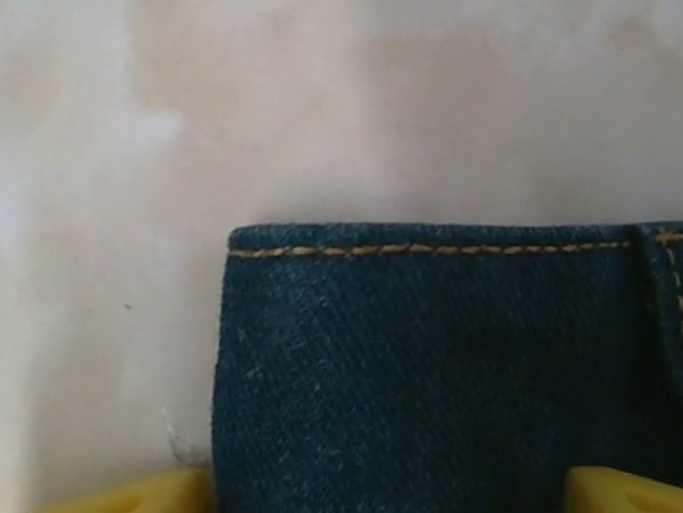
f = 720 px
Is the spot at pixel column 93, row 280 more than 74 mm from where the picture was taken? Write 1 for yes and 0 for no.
1
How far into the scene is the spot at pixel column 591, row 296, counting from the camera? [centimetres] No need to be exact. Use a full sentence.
The z-distance from the camera to the spot at pixel column 591, row 296 is 10 cm.
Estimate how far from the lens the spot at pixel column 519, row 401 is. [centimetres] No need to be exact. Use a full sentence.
The camera is separated from the spot at pixel column 519, row 401 by 10 cm.
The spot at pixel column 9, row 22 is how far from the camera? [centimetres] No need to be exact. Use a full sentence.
The spot at pixel column 9, row 22 sits 9 cm from the camera.
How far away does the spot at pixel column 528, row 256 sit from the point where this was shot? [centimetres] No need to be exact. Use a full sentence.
From the viewpoint of this photo, the spot at pixel column 528, row 256 is 10 cm away.
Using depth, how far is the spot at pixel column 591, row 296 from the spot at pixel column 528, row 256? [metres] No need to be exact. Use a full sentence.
The distance from the spot at pixel column 591, row 296 to the spot at pixel column 528, row 256 is 0.01 m.
